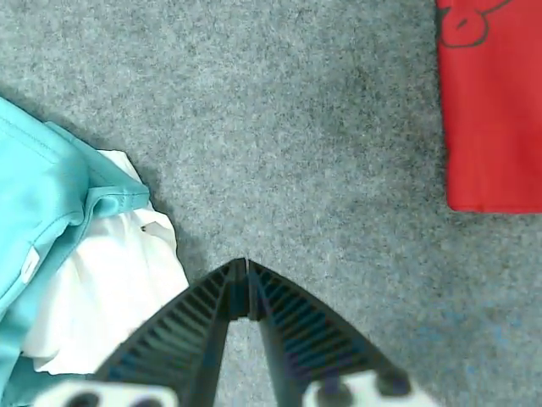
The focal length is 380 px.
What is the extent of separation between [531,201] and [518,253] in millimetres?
42

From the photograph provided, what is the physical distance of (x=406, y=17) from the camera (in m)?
0.232

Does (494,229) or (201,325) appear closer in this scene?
(201,325)

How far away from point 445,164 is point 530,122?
0.161ft

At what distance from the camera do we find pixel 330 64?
23.7cm

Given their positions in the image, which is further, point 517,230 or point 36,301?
point 517,230

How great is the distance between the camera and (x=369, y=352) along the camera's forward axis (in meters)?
0.084

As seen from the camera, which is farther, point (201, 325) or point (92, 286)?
point (92, 286)

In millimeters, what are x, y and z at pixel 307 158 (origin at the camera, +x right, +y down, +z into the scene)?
(24, -30, 244)

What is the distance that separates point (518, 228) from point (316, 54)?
0.168m

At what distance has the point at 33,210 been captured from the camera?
20.0 centimetres

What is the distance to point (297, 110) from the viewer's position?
0.788ft

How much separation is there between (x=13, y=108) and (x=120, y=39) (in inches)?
3.10

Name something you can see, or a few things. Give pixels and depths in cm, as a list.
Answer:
- teal shirt [41, 195]: 20.3 cm
- white shirt [110, 298]: 22.1 cm

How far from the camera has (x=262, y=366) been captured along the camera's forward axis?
0.257m

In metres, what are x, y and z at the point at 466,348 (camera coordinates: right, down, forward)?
(0.129, 0.094, 0.253)

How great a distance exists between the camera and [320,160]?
243 mm

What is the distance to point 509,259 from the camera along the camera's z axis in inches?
9.66
